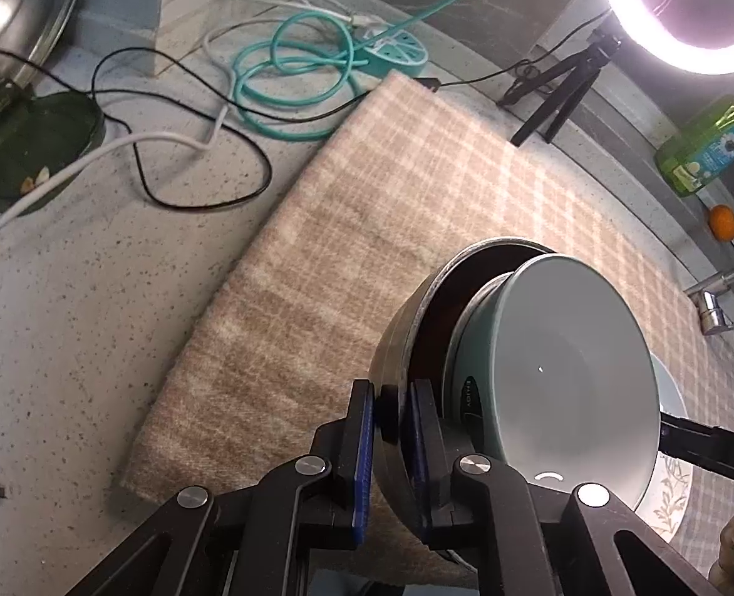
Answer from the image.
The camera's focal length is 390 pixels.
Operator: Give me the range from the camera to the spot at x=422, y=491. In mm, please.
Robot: Close to 74 mm.
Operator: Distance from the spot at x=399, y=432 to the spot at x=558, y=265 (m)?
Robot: Best guess: 0.085 m.
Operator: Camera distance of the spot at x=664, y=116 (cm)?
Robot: That's 48.4 cm.
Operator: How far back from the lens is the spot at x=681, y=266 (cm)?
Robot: About 56.1 cm from the camera.
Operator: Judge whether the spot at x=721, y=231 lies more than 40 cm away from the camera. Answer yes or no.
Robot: yes
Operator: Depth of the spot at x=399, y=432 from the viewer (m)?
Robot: 0.112 m.
